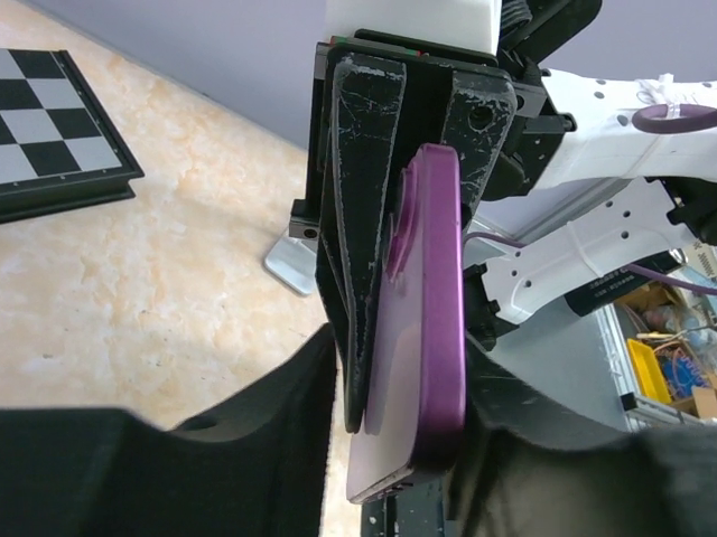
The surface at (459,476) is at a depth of 8.9cm.
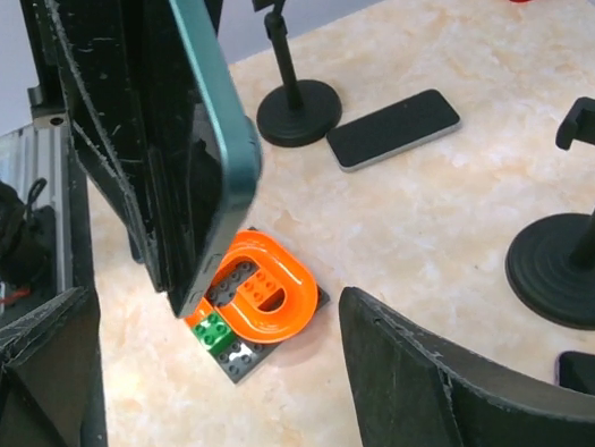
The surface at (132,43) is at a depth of 15.1cm.
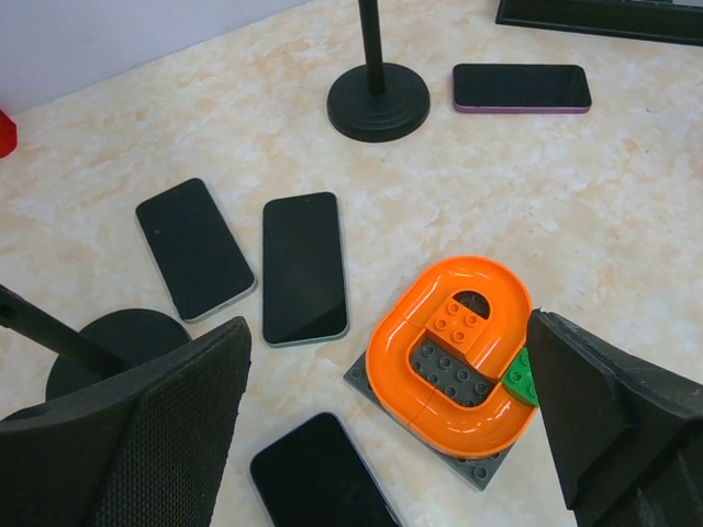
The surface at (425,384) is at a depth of 33.1cm.
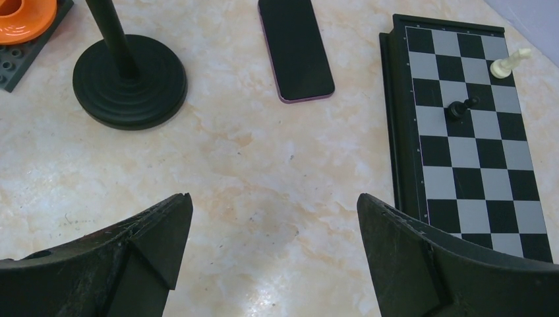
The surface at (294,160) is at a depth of 32.8cm.
